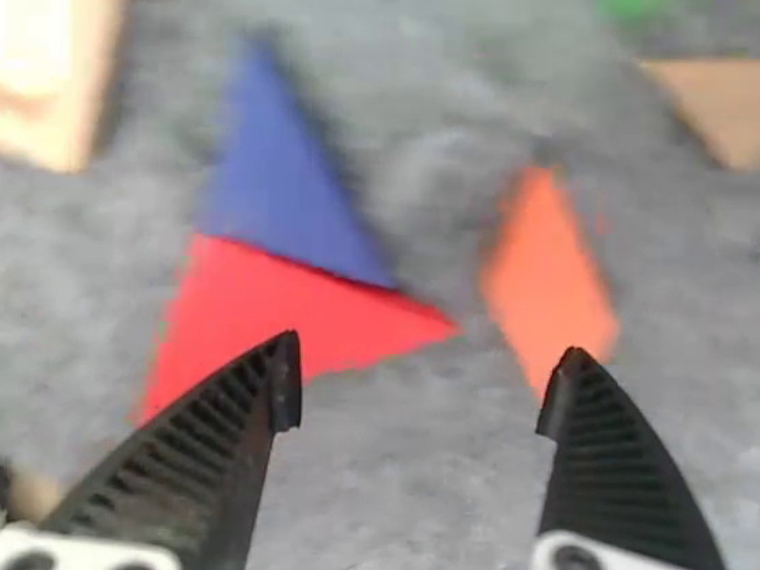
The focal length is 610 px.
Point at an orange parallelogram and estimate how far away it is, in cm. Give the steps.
Pixel: (548, 276)
Edge pixels: (487, 303), (590, 257)
Size in the image = sqrt((590 - 487)**2 + (303 - 257)**2) = 113 px
Physical size ~ 3.0 cm
Distance = focal length * physical size / size in the image = 610 * 3.0 / 113 = 16.2 cm
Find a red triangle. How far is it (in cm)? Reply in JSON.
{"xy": [294, 317], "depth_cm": 16.9}
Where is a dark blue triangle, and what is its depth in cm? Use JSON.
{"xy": [272, 160], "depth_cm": 15.1}
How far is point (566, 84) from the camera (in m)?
0.15
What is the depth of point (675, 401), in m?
0.18
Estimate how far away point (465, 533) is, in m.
0.21
